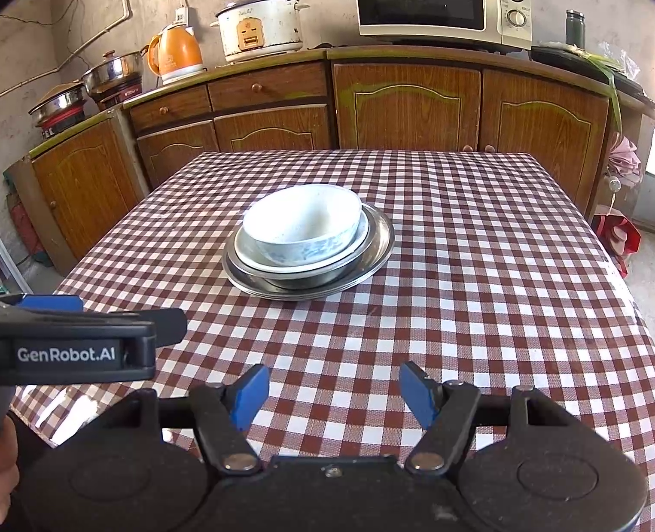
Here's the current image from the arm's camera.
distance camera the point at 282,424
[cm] 24.1
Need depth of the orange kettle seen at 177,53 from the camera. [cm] 86.9
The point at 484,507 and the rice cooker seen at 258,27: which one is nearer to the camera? point at 484,507
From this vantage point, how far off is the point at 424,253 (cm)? 39.6
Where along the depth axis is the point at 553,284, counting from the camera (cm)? 32.3
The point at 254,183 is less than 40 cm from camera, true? no
